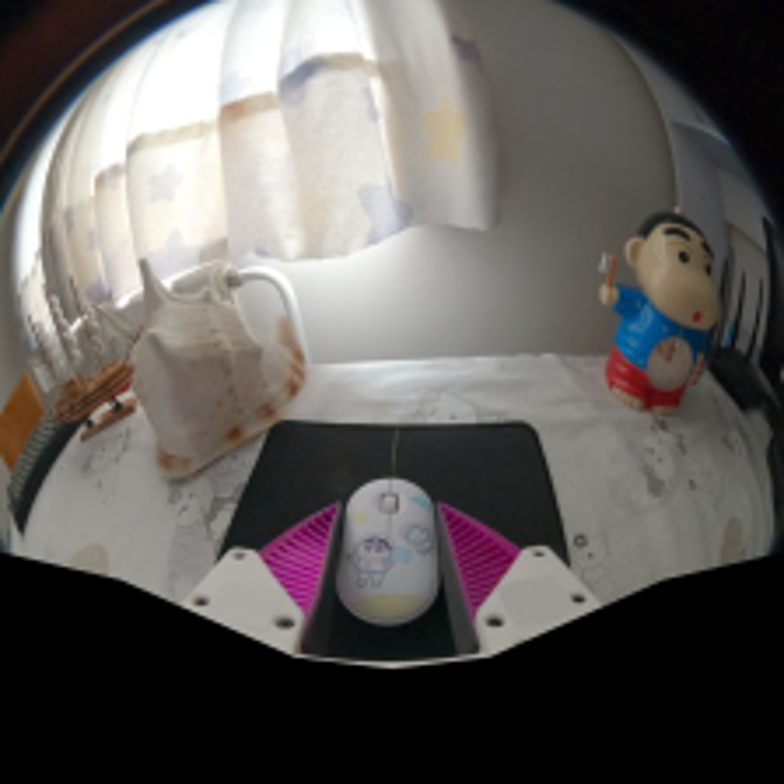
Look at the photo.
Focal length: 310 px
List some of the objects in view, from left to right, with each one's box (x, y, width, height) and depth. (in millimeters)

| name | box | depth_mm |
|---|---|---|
| large conch shell | [130, 259, 174, 221] | 223 |
| black mouse pad | [220, 420, 350, 242] | 227 |

